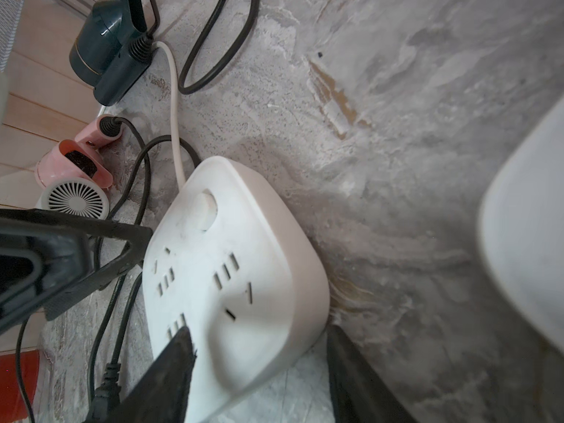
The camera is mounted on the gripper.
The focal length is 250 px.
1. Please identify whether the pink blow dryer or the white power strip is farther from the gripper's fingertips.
pink blow dryer
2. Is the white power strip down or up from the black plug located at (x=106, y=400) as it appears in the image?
up
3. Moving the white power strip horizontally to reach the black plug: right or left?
left
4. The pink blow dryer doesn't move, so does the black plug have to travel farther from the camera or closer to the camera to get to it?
farther
